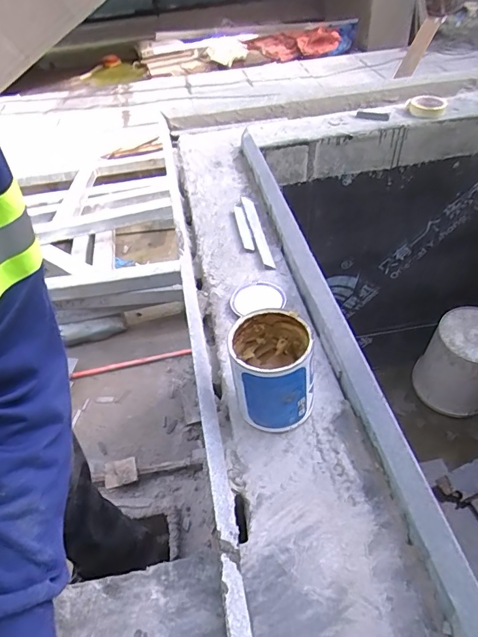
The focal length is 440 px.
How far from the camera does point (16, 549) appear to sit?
302 millimetres

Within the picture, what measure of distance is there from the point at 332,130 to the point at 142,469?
3.725ft

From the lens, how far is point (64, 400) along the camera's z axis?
1.124 feet

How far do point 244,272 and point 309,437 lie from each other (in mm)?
356

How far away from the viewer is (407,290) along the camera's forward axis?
6.006 feet

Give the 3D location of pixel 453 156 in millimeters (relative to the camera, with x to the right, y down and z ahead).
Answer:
(678, -513, 1384)

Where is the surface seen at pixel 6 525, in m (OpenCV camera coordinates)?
(-0.158, 0.141, 0.299)

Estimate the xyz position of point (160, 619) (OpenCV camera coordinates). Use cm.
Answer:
(-7.7, 29.5, 43.0)

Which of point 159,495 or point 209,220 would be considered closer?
point 209,220

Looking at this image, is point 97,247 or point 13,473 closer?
point 13,473

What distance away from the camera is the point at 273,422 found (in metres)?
0.551

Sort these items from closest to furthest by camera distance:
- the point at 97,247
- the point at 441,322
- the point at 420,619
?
the point at 420,619, the point at 441,322, the point at 97,247

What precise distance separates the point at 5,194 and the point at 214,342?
0.454 metres

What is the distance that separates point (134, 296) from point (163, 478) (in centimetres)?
98.5

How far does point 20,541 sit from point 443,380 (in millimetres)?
1756

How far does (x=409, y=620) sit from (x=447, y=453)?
155.7 centimetres

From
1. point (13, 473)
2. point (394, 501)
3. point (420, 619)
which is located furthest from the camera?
point (394, 501)

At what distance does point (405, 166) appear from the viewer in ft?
4.411

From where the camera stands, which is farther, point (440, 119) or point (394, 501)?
point (440, 119)

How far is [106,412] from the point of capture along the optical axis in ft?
6.349

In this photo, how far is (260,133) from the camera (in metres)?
1.243

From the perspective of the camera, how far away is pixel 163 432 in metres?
1.846

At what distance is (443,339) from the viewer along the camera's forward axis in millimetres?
1659
